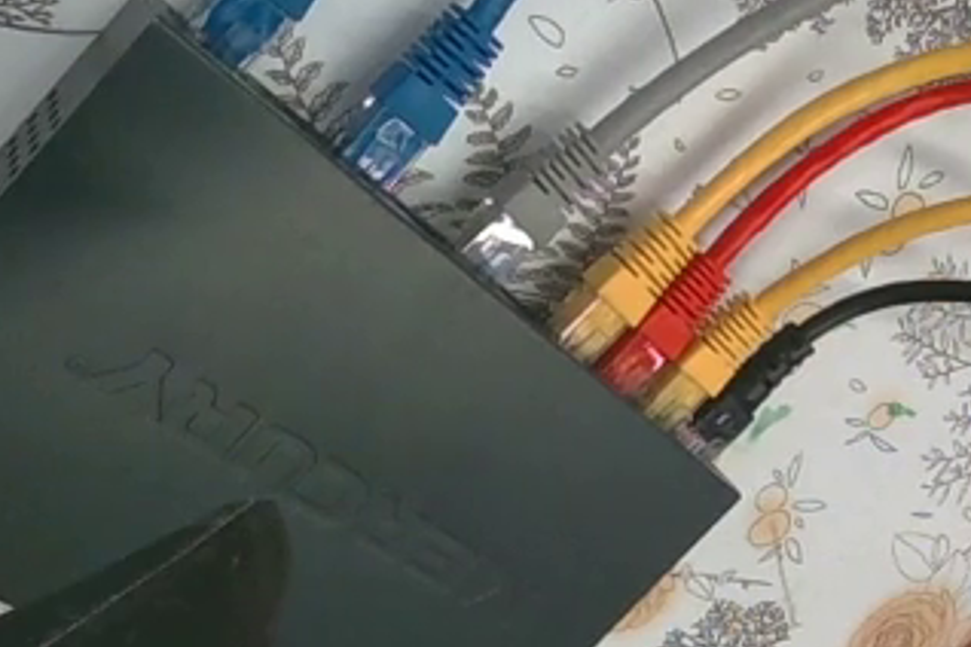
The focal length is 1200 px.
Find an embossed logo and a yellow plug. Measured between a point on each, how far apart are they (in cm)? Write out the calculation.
Embossed logo: pixel (285, 468), depth ≈ 22.3 cm
Yellow plug: pixel (618, 288), depth ≈ 24.4 cm
Offset across the image ≈ 7.1 cm
Depth offset = 24.4 - 22.3 = 2.1 cm
Straight-line distance = √(offset across the image² + depth offset²) = √(7.1² + 2.1²) = 7.4 cm
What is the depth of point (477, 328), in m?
0.225
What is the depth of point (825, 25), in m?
0.255
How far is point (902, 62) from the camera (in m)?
0.247
